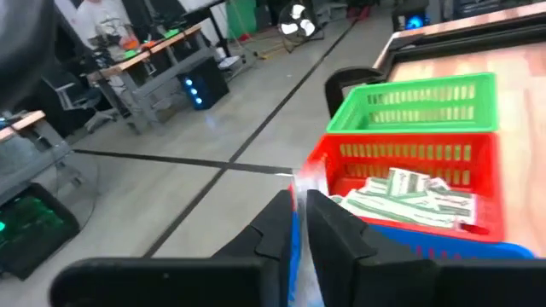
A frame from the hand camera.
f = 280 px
Prompt: For someone facing the lens head-on, which arm, right or left, could reach the green bin at (448, 103) without crossing their body?
Response: Left

Prompt: Which side edge, right or left, could the green bin at (448, 103) reach only after the longer sideways trip?
Response: Left

Prompt: To slide the blue bin at (432, 246) to the nearest side edge of the photo, which way should it move, right or left?
Response: Right

